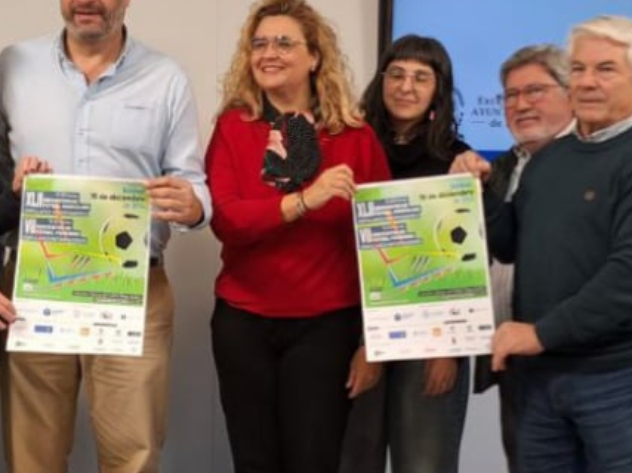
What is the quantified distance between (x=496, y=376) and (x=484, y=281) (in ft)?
1.68

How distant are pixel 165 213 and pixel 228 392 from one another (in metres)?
0.51

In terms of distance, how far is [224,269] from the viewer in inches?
120

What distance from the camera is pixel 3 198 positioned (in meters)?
2.78

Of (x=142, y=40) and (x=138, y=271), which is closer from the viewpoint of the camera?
(x=138, y=271)

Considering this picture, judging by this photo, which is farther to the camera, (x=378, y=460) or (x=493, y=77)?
(x=493, y=77)

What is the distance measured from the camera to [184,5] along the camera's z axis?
12.2ft

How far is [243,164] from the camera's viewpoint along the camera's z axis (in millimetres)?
2928

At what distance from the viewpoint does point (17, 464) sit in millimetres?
2982

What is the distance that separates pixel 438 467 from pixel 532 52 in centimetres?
112

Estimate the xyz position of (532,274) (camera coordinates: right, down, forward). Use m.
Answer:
(0.50, 0.09, 2.78)

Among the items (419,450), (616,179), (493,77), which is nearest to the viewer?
(616,179)

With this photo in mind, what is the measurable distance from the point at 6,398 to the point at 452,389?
117 cm

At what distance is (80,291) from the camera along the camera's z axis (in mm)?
2758

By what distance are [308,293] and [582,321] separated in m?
0.67

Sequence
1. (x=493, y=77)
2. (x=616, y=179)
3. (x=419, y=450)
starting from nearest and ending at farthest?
(x=616, y=179)
(x=419, y=450)
(x=493, y=77)

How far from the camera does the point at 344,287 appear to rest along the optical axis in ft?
9.70

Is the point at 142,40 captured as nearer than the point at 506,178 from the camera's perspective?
No

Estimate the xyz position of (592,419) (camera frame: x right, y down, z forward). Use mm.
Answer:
(618, 410, 2699)

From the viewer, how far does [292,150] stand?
288cm

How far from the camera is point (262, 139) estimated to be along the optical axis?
2.93 m

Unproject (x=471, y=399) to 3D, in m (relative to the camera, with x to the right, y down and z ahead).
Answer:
(0.52, 0.55, 4.01)

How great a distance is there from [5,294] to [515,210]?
1.28 metres
